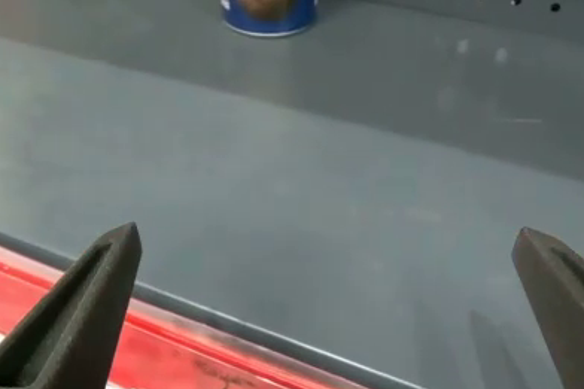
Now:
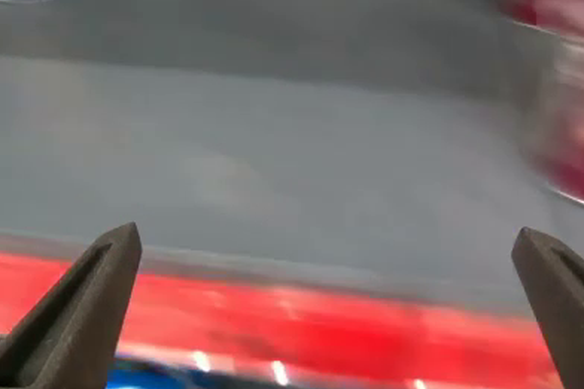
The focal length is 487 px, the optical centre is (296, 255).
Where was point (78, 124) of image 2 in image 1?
[413, 222]
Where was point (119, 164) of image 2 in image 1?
[483, 303]
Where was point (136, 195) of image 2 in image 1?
[519, 366]
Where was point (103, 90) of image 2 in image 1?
[436, 173]
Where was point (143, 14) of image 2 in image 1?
[464, 66]
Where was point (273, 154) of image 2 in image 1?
out of view
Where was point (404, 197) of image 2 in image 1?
out of view
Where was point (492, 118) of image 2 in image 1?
out of view
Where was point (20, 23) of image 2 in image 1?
[316, 55]
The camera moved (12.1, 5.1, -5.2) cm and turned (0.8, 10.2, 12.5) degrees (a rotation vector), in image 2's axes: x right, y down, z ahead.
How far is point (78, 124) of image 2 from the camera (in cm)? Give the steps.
Same point in image 1: (413, 222)
Lens distortion: small
Without the rotation = (413, 222) rotated by (-0.8, -10.2, -12.5) degrees = (316, 215)
Disparity in x = 316 - 78 = 238 px
Pixels from centre = 316 - 296 = 20 px
Depth = (focal length · move right - pixels from centre · move ahead) / disparity = (487 · 12.1 - 20 · (-5.2)) / 238 = (5892.7 - (-104)) / 238 = 5996.7 / 238 = 25.2 cm
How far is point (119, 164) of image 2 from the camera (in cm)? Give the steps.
Same point in image 1: (483, 303)
Lens distortion: small
Without the rotation = (483, 303) rotated by (-0.8, -10.2, -12.5) degrees = (396, 277)
Disparity in x = 396 - 119 = 277 px
Pixels from centre = 396 - 296 = 100 px
Depth = (focal length · move right - pixels from centre · move ahead) / disparity = (487 · 12.1 - 100 · (-5.2)) / 277 = (5892.7 - (-520)) / 277 = 6412.7 / 277 = 23.2 cm
